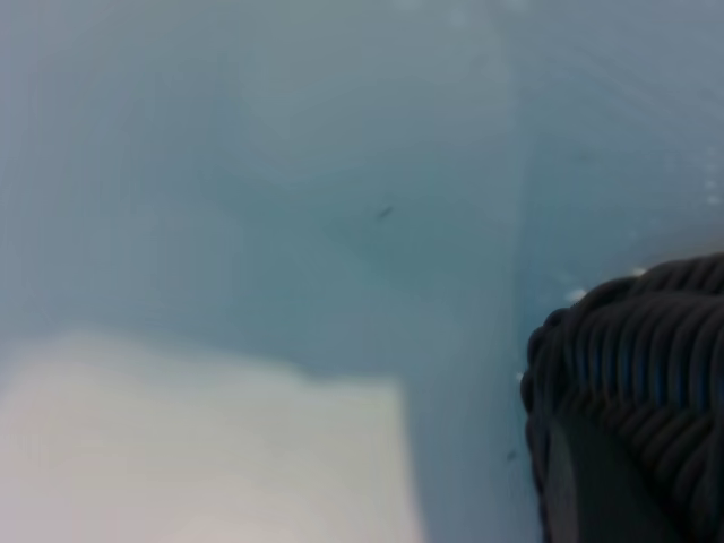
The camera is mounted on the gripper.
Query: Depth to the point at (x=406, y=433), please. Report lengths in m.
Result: Somewhere near 0.147 meters.
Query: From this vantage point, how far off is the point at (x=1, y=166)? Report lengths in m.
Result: Maybe 0.120 meters.
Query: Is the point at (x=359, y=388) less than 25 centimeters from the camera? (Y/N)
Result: Y
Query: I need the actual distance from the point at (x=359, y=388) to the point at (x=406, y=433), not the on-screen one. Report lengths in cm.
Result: 1.7 centimeters
